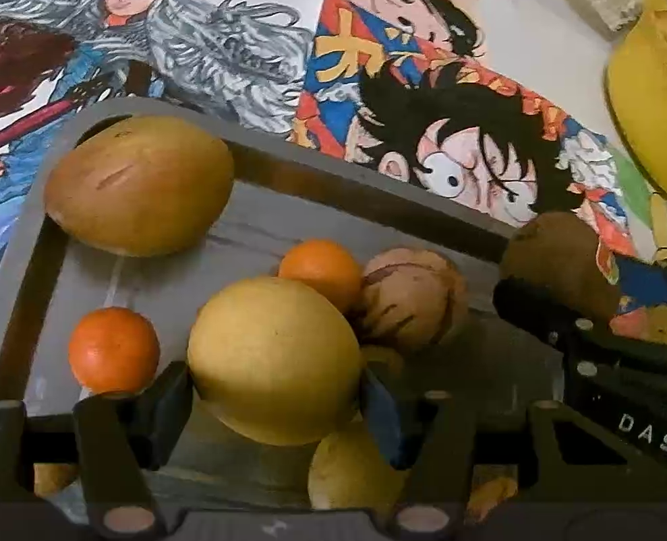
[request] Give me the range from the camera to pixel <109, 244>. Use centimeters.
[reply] I'd say 16.6 cm.
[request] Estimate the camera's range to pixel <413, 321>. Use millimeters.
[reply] Roughly 202 mm.
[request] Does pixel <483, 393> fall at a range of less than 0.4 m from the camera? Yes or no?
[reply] yes
